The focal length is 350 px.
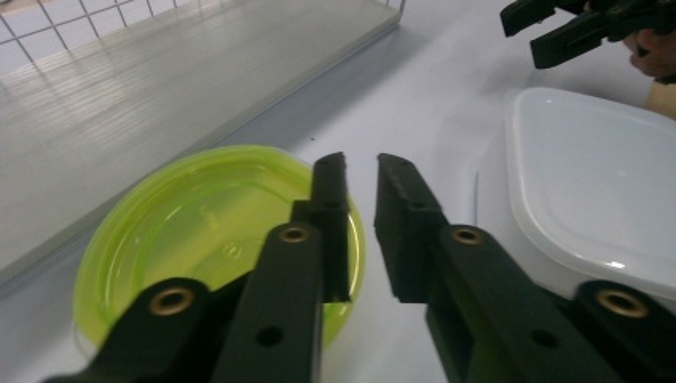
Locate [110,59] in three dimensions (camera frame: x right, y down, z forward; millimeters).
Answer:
(-179, -104, 270)

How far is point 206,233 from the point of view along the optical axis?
6.98 inches

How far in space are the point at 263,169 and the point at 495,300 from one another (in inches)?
5.30

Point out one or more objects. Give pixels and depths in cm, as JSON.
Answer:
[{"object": "white lidded box", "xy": [595, 187], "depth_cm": 16.9}]

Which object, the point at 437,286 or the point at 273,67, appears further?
the point at 273,67

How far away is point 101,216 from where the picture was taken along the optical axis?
197 millimetres

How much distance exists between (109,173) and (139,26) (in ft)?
0.55

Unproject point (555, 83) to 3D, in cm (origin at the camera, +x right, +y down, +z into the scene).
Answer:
(21.6, -10.7, 34.1)

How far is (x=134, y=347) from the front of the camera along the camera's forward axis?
51mm

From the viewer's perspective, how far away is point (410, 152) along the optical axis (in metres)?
0.27

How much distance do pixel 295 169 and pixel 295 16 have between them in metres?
0.23

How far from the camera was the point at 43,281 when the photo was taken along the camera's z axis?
0.18 metres

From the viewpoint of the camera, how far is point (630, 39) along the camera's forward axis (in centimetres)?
26.7

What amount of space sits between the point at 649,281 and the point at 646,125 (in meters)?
0.12

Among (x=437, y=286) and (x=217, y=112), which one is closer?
(x=437, y=286)

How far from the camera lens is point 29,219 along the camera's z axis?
18.5 cm

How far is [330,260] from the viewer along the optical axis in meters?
0.09

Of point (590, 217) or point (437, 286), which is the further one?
point (590, 217)
